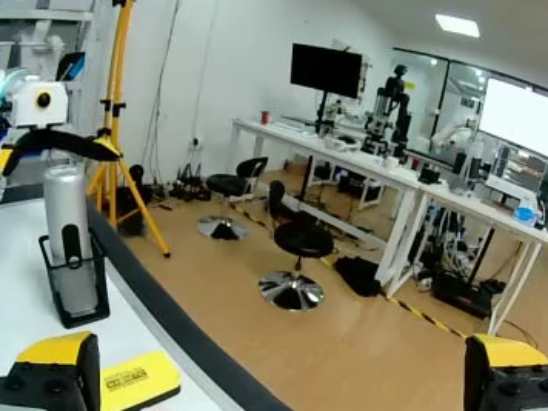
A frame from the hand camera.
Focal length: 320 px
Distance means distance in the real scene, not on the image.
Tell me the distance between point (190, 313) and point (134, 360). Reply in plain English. The distance separating point (190, 313) and point (134, 360) is roughly 1.28 m.
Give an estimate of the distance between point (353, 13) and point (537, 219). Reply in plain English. A string stretched from point (353, 13) to point (537, 219) would measure 3.92 m.
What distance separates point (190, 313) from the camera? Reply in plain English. From where the picture was taken, point (190, 313) is about 1.49 m away.
